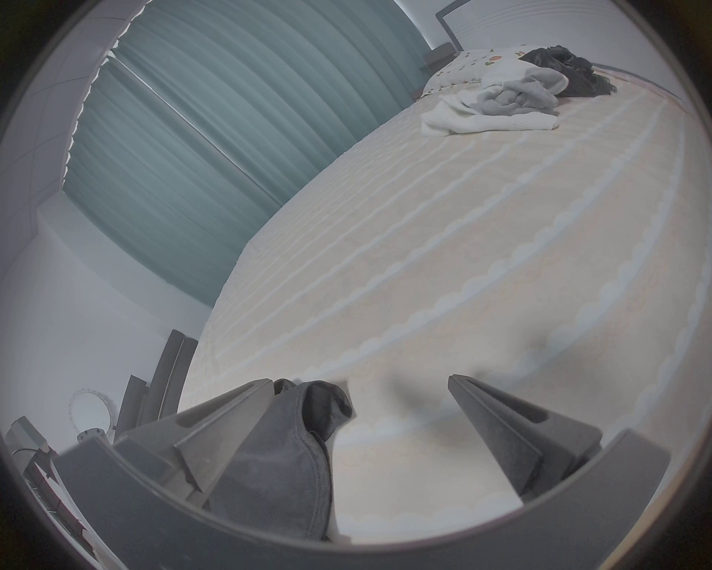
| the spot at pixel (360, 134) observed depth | 47.3 inches |
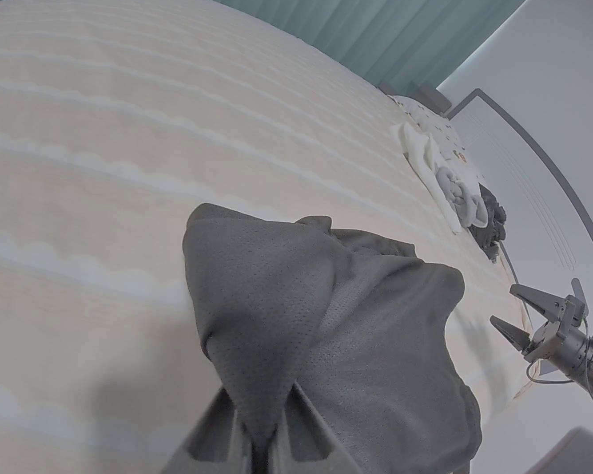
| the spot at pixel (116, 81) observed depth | 6.5 inches |
